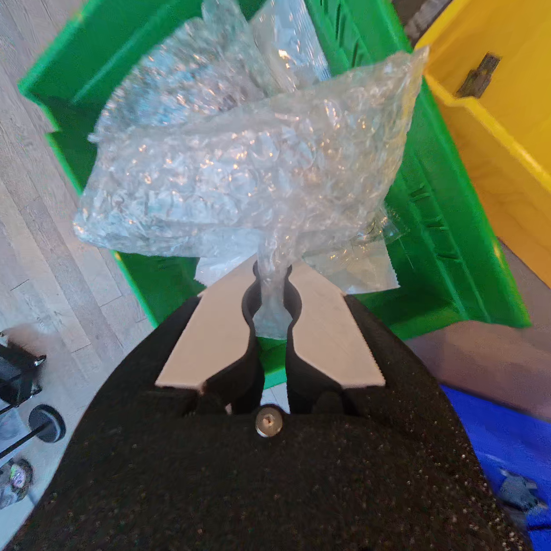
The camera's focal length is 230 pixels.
Tell me how far into the scene the yellow bin @ (x=500, y=143) sits, measured from the camera. Report lengths in centimetres. Return JSON. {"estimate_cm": 11.0}
What's the extra depth of the spot at (x=516, y=502) beyond the green bin @ (x=432, y=208), in centimetres? Return JSON. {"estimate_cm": 8.5}
Distance of the spot at (x=45, y=207) from the lens, in centimetres? Return JSON. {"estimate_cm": 112.8}
How long would a straight line from the green bin @ (x=432, y=208) to the yellow bin @ (x=500, y=143) be, in centimetres? Return JSON. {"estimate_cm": 4.3}
